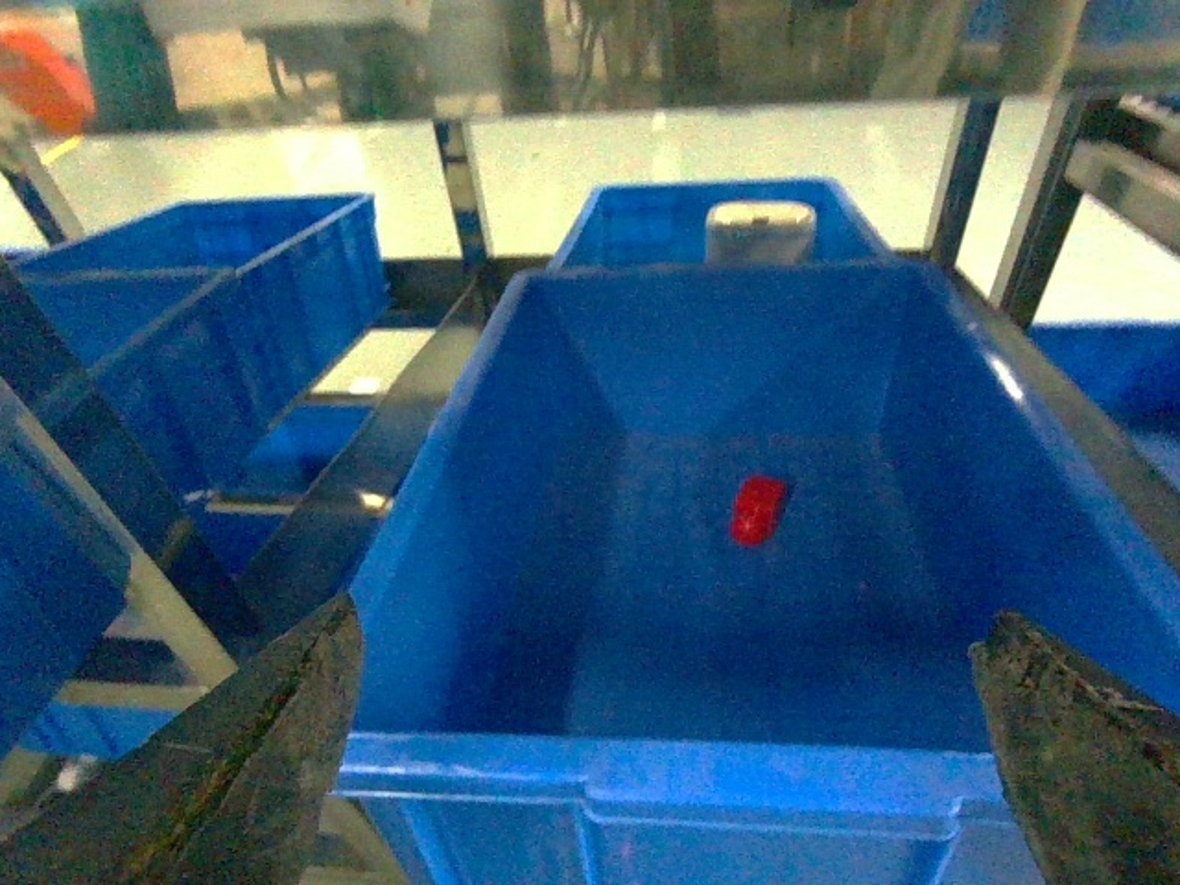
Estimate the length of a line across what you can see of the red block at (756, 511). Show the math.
Physical span ≈ 6.0 cm
Opposite edges: (748, 545), (765, 476)
Apparent span = √((765 - 748)² + (545 - 476)²) = 71 px
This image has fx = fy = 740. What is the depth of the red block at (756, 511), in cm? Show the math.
Depth = focal length × physical span / apparent span = 740 × 6.0 / 71 = 62.5 cm
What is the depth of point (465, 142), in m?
0.962
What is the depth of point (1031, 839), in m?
0.089
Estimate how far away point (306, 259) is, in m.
0.885
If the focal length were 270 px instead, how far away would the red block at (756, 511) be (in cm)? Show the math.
Depth = focal length × physical span / apparent span = 270 × 6.0 / 71 = 22.8 cm
